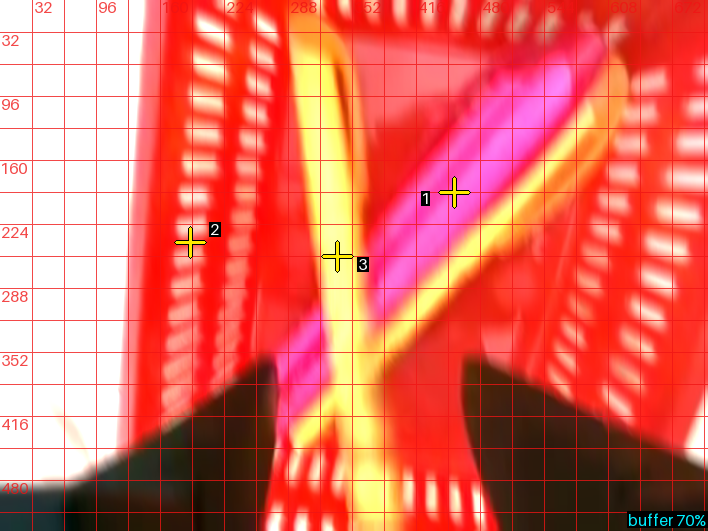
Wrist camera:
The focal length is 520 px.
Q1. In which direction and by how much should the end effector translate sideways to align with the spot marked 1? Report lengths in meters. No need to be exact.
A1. right: 0.02 m

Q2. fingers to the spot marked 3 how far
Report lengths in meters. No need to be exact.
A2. 0.04 m

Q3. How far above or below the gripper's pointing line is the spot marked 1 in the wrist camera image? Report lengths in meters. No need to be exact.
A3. up: 0.03 m

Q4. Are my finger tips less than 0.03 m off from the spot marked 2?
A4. no

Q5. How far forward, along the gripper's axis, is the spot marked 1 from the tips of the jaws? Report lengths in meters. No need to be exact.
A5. 0.04 m

